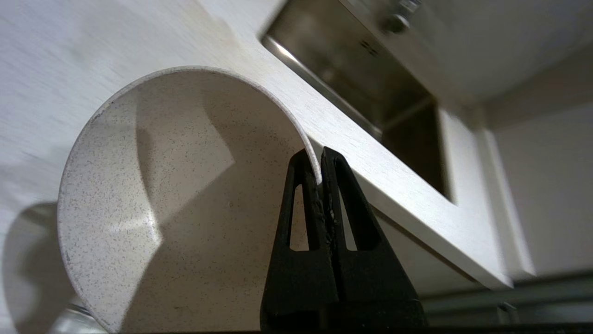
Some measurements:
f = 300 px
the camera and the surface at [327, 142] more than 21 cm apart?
yes

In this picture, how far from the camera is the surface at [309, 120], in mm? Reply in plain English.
The z-distance from the camera to the surface at [309, 120] is 430 mm.

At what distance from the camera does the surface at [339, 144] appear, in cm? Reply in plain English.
The surface at [339, 144] sits 44.2 cm from the camera.

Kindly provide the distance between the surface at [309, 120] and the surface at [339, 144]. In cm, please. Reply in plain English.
Measured point to point, the surface at [309, 120] and the surface at [339, 144] are 5.6 cm apart.

